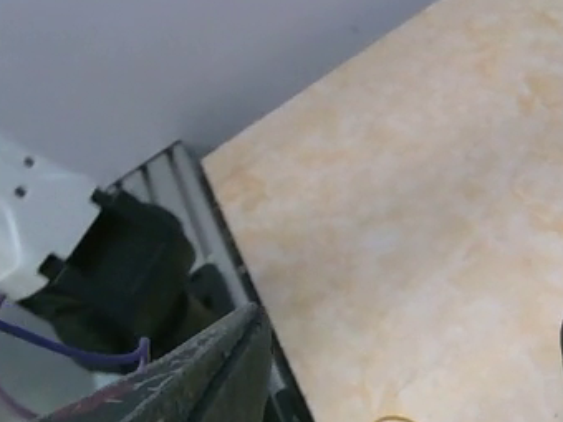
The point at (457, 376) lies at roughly 407 mm from the camera.
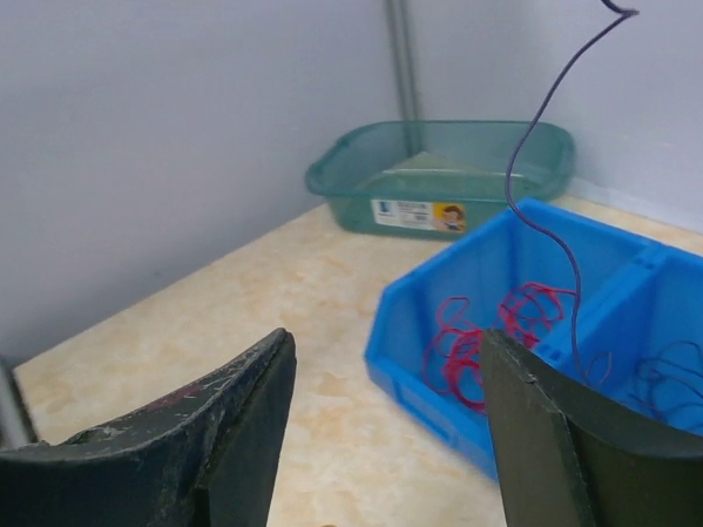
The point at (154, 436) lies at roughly 74 mm from the camera.
